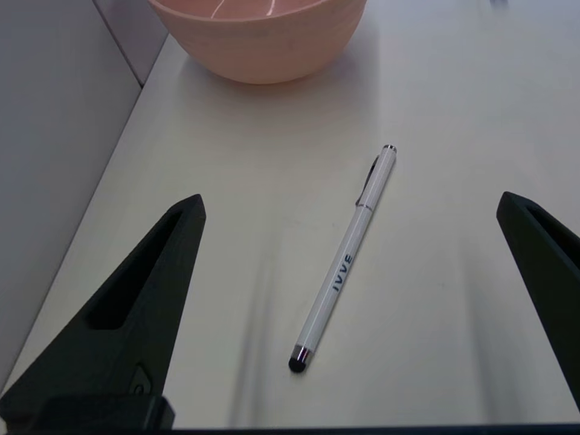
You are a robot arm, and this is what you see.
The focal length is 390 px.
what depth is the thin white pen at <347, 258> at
7.8 inches

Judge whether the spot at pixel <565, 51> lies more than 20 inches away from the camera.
No

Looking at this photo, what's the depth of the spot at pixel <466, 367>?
6.7 inches

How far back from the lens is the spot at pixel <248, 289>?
8.1 inches

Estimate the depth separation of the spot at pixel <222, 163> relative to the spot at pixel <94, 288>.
1.4 inches

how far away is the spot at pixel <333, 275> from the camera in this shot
7.6 inches

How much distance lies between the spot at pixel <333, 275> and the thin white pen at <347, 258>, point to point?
0.5 inches

